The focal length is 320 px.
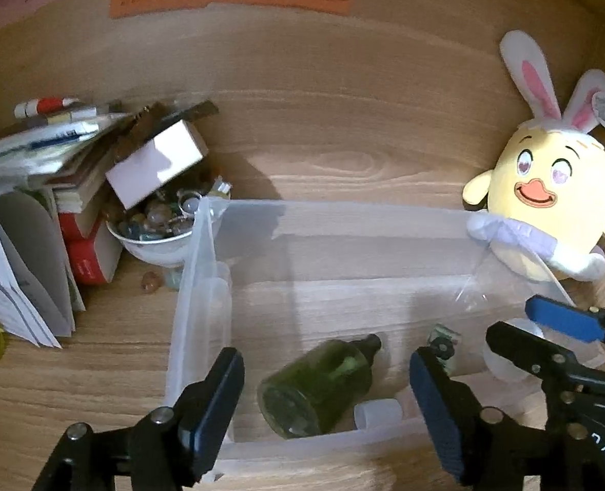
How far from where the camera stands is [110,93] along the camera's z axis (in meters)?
0.223

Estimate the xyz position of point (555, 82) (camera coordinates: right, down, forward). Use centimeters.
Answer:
(30.1, -21.2, 25.4)

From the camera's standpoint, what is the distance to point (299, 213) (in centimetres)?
22.0

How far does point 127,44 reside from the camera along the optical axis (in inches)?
7.90

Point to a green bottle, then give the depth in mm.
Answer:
[317,388], 139 mm

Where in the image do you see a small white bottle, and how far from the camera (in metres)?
(376, 413), 0.156 metres

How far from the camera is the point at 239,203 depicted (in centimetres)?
21.0

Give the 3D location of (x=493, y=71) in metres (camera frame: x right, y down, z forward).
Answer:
(0.203, -0.199, 0.262)

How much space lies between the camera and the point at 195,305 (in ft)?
0.494

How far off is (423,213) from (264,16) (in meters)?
0.214

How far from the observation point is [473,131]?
0.310 meters

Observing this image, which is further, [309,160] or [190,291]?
[309,160]

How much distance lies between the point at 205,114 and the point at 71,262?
168mm

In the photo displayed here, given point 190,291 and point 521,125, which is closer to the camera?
point 190,291

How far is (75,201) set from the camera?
17.5 centimetres

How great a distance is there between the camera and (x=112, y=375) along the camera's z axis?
0.580ft

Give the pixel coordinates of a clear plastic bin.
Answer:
(196, 295)

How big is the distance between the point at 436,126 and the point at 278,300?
0.805 feet

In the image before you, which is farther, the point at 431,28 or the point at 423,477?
the point at 431,28

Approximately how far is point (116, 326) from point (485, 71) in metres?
0.427
